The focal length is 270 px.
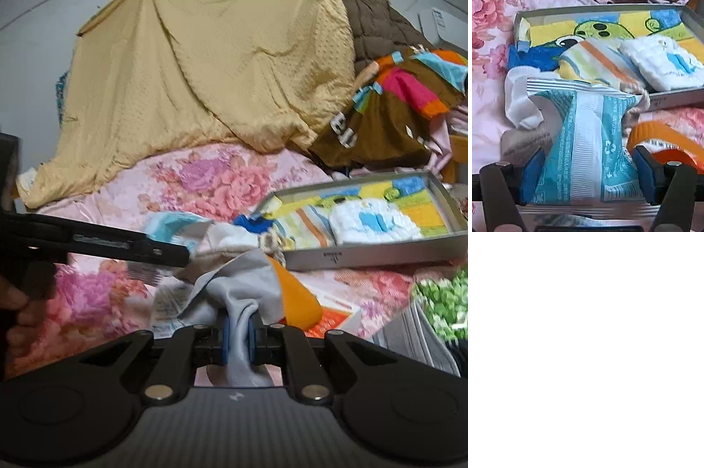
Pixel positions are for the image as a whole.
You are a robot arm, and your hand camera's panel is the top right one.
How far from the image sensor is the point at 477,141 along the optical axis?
267mm

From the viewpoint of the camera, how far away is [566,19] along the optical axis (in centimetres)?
49.3

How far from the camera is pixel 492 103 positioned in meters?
0.33

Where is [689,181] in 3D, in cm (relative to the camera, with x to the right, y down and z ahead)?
(3.5, 2.4, 8.9)

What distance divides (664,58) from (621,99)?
0.24 m

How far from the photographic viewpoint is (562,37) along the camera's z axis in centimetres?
46.2

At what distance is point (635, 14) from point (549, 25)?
0.570 ft

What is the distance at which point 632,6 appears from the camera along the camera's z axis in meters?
0.51

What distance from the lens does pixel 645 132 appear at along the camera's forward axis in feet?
0.74

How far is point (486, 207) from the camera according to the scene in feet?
0.24

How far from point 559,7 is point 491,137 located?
299 mm

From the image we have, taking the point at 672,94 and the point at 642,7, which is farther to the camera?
the point at 642,7

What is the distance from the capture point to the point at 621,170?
132 millimetres

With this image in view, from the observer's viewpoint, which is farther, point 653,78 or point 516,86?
point 653,78

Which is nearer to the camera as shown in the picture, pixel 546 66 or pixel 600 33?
pixel 546 66

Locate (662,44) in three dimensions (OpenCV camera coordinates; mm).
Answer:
(112, -105, 388)

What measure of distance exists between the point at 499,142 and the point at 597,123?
0.17 metres
